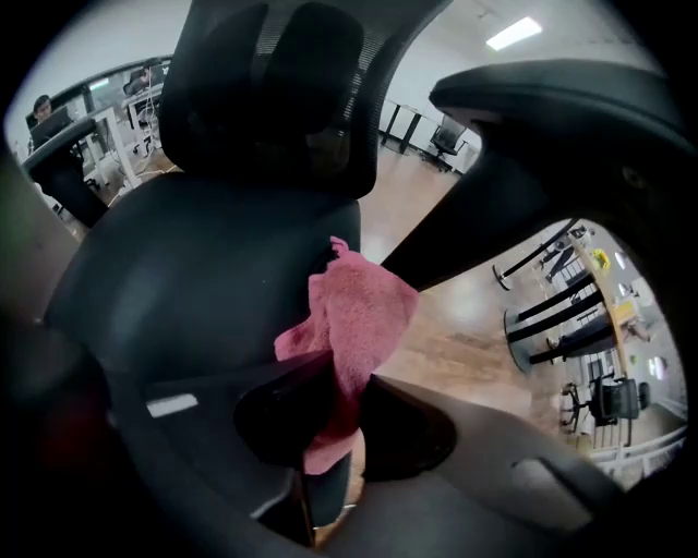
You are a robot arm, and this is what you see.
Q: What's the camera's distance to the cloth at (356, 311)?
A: 0.110m.
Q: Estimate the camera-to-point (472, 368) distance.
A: 0.662m.
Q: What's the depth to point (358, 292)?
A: 0.116m.
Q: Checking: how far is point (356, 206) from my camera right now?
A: 0.257m.
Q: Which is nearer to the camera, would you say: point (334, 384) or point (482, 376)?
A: Point (334, 384).
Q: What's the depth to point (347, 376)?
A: 0.095m.
